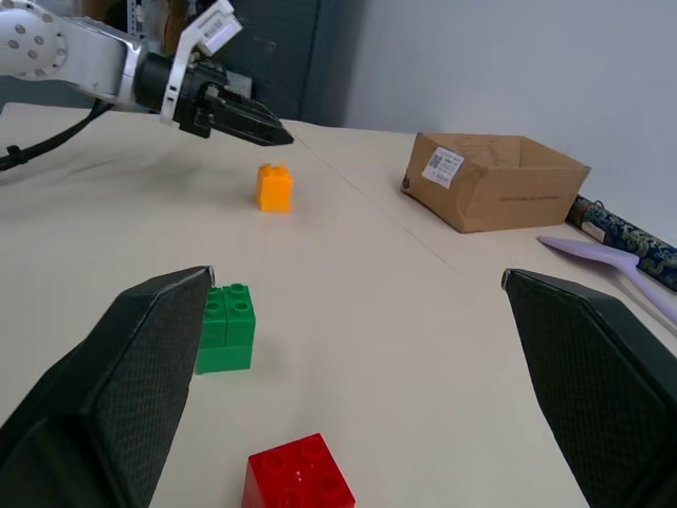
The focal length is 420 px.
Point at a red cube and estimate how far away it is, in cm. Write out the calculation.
Location: (294, 475)
Opposite edges: (248, 470), (339, 470)
Span in pixels = 339 - 248 = 91 px
Real span: about 3.4 cm
Distance = focal length * real span / span in pixels = 420 * 3.4 / 91 = 15.7 cm
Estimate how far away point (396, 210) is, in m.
0.506
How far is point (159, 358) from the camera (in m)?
0.071
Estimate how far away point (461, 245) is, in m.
0.455
